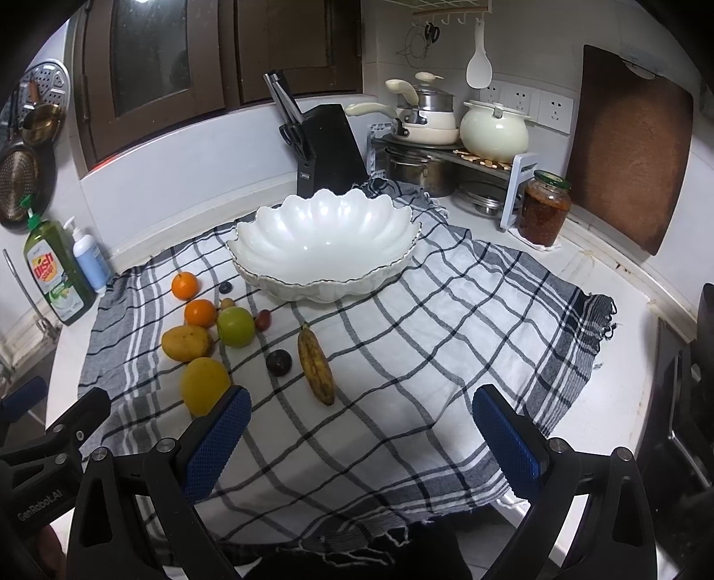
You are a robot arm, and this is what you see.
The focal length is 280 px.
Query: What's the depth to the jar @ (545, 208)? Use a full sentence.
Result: From where the picture was taken, the jar @ (545, 208) is about 419 millimetres away.
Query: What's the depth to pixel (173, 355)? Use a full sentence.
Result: From where the picture was taken, pixel (173, 355) is about 276 millimetres away.
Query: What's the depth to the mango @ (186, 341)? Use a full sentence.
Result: From where the picture was taken, the mango @ (186, 341) is about 279 millimetres away.
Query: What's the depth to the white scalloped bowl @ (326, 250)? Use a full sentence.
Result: From where the picture was taken, the white scalloped bowl @ (326, 250) is about 453 millimetres away.
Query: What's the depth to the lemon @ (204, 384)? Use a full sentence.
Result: From where the picture was taken, the lemon @ (204, 384) is about 225 millimetres away.
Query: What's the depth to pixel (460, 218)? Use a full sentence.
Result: From where the picture was taken, pixel (460, 218) is about 560 millimetres away.
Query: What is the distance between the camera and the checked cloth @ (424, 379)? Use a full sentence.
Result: The estimated depth of the checked cloth @ (424, 379) from the camera is 278 millimetres.
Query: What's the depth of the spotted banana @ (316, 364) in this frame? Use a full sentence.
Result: The spotted banana @ (316, 364) lies at roughly 263 millimetres from the camera.
